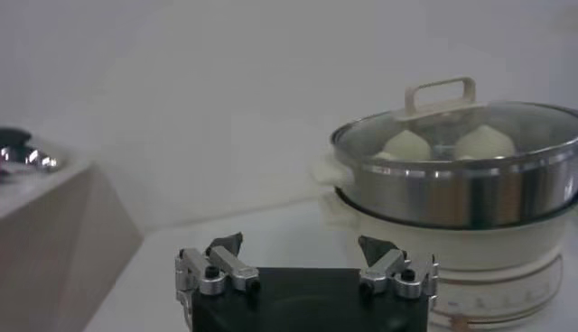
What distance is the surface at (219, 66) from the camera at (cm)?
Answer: 62.5 centimetres
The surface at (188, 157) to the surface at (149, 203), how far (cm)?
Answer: 15.3 centimetres
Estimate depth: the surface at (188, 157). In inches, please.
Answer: 26.9 inches
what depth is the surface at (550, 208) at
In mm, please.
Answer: 298 millimetres
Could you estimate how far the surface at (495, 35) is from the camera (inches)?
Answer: 25.1 inches
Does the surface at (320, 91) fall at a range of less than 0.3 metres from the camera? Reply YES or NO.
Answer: NO
